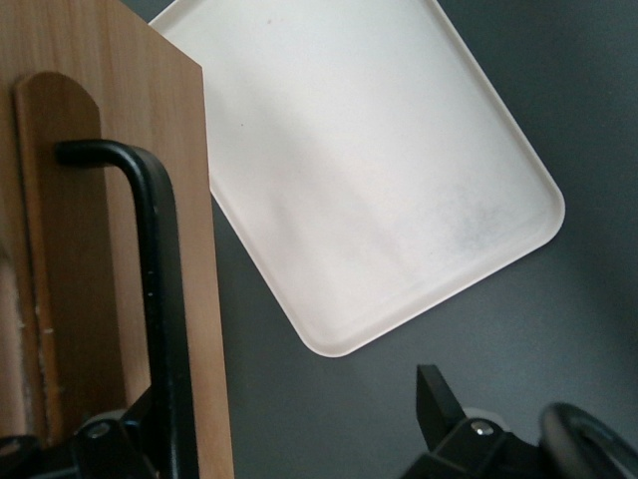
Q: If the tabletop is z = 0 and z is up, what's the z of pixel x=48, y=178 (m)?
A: 0.265 m
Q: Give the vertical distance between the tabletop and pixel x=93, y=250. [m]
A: 0.252 m
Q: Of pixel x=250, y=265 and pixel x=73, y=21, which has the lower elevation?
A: pixel x=250, y=265
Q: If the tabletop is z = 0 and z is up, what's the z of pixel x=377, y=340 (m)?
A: 0.000 m
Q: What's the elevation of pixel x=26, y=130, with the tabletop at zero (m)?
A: 0.270 m
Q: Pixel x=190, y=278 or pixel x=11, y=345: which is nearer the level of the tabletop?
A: pixel x=190, y=278
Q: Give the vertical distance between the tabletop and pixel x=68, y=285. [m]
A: 0.264 m
